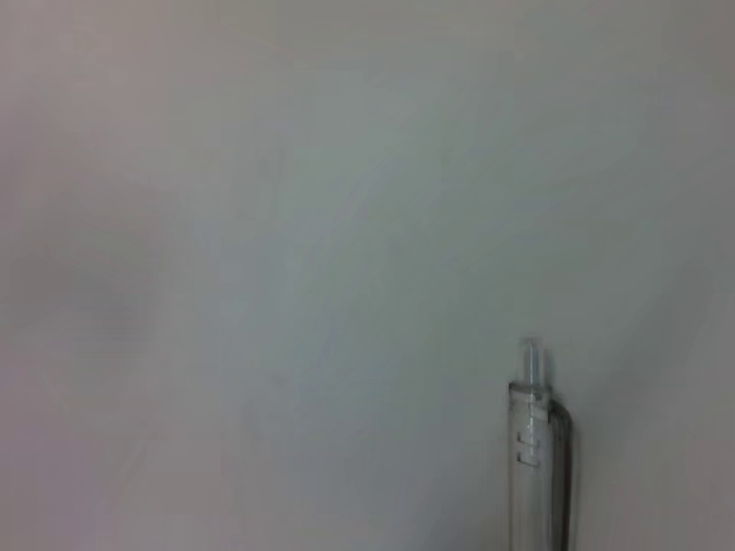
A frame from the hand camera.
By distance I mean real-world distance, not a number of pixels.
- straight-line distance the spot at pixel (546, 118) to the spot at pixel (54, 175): 13 centimetres
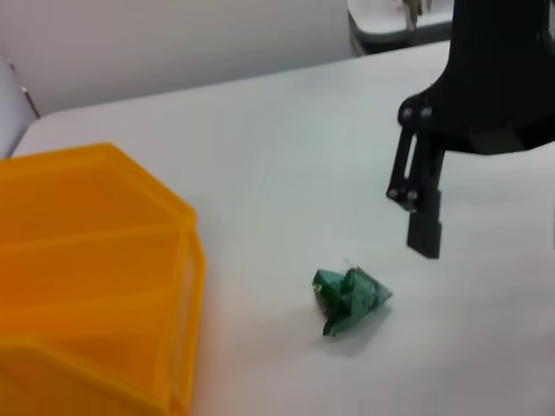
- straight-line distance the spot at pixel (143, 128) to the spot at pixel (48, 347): 38 centimetres
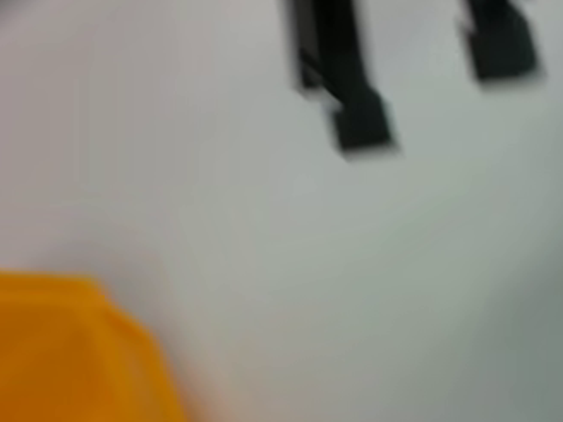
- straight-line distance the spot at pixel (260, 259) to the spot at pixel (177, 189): 7 centimetres
